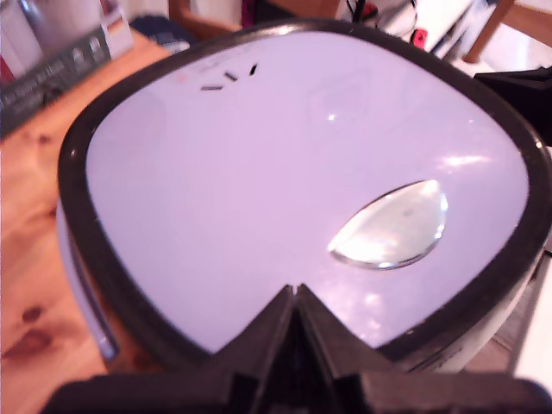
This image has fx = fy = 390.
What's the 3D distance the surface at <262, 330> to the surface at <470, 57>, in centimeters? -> ~105.8cm
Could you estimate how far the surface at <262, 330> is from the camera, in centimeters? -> ~9.7cm
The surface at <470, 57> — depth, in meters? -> ~0.958m
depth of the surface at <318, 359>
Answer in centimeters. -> ~8.7cm
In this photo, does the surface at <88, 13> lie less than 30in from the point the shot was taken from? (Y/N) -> Y
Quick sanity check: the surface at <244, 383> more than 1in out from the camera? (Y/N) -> Y
